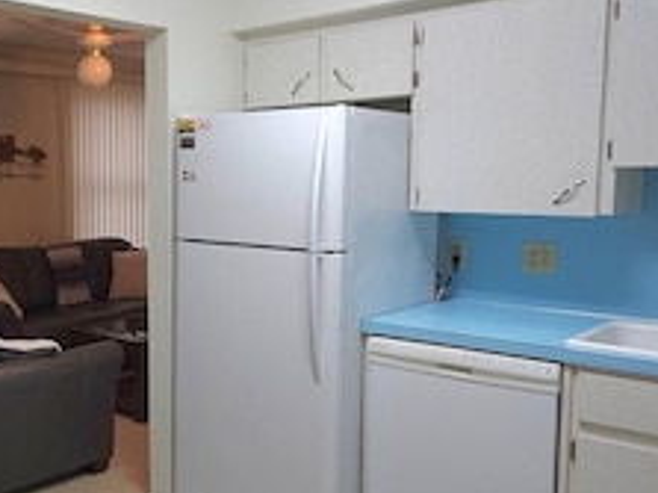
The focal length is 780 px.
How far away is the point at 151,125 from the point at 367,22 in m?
0.89

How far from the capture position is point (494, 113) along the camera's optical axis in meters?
2.82

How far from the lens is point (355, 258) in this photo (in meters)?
2.78

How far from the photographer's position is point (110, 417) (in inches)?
141

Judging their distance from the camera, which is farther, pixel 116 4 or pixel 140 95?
pixel 140 95

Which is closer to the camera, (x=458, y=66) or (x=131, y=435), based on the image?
(x=458, y=66)

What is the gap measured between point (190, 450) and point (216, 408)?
0.81 ft

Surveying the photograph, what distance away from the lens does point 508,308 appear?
125 inches

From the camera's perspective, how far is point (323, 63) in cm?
309

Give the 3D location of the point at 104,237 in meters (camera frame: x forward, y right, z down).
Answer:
(6.12, -1.82, -0.07)

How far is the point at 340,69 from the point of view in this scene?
3.05 m

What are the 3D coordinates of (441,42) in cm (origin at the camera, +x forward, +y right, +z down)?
(288, 35, -70)

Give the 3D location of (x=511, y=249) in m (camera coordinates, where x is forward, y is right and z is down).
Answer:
(3.22, 0.64, 0.01)

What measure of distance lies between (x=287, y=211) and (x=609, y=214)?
38.2 inches

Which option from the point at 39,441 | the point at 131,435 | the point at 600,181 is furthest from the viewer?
the point at 131,435

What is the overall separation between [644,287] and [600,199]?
46 centimetres

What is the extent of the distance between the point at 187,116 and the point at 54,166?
3202 millimetres

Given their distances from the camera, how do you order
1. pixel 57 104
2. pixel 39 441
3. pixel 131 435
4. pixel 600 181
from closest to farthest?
pixel 600 181, pixel 39 441, pixel 131 435, pixel 57 104

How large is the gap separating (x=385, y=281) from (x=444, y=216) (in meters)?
0.51

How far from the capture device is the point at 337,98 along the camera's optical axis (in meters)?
3.08

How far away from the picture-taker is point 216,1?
319cm

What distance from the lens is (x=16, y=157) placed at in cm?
545

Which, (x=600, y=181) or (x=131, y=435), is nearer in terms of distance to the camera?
(x=600, y=181)
